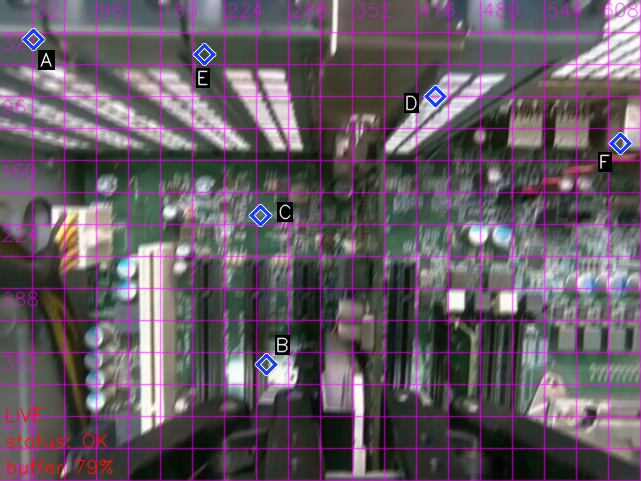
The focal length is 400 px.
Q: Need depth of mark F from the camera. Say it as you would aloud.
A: One hundred forty millimetres.
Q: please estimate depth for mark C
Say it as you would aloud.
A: One hundred sixty-seven millimetres.
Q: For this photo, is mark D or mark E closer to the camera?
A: Mark E.
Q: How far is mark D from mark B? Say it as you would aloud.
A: One hundred twenty-eight millimetres.
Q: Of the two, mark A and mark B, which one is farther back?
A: Mark B.
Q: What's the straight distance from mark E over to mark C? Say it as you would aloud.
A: One hundred four millimetres.
